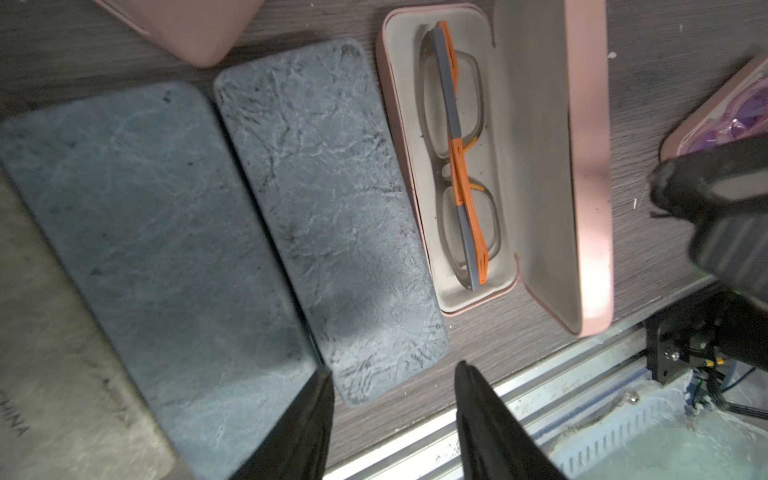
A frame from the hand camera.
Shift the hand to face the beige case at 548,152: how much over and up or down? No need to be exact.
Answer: Right: 7cm / up: 6cm.
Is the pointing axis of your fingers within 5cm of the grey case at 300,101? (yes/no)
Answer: No.
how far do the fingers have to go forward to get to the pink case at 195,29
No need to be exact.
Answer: Approximately 4cm.
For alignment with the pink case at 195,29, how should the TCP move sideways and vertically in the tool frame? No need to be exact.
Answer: Left: 6cm / up: 10cm.
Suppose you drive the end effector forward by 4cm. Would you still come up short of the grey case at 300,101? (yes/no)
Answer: Yes.
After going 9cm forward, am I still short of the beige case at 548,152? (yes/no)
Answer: No.
